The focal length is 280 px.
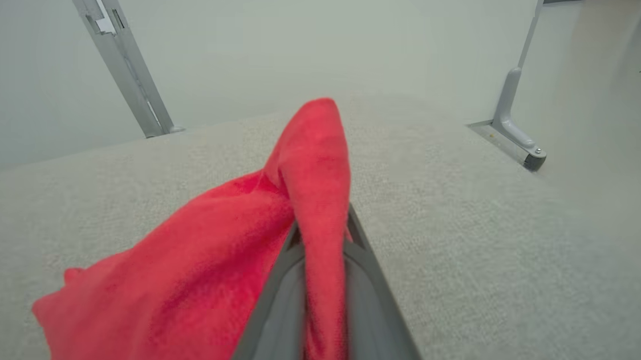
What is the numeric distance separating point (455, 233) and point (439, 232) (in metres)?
0.013

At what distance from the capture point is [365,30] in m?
0.664

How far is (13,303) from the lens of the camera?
0.618 feet

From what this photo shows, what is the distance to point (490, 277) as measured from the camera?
194mm

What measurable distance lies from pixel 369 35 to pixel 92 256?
677 mm

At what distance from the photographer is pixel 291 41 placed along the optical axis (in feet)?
2.098

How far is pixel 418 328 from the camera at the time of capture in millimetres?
170

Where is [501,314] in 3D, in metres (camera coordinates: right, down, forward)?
(0.114, 0.085, 0.175)

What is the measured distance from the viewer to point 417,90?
2.582 feet

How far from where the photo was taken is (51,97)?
572 millimetres

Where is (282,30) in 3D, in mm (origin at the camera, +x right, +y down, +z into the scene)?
(-85, -330, 622)

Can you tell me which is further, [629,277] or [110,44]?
[110,44]

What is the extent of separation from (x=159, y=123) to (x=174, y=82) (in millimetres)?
114

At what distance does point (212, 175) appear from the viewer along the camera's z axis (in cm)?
29.1

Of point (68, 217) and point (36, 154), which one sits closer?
point (68, 217)

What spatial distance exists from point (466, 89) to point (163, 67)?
798mm

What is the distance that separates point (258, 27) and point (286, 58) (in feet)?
0.289

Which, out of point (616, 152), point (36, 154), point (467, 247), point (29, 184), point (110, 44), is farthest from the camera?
point (616, 152)

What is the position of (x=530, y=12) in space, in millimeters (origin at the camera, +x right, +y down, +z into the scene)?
(543, -434, 722)

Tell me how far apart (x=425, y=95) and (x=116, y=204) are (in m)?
0.780

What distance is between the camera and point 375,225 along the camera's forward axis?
22.9 centimetres

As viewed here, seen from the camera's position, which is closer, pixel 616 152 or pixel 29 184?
pixel 29 184

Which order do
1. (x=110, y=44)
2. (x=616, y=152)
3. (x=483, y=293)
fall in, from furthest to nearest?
(x=616, y=152)
(x=110, y=44)
(x=483, y=293)
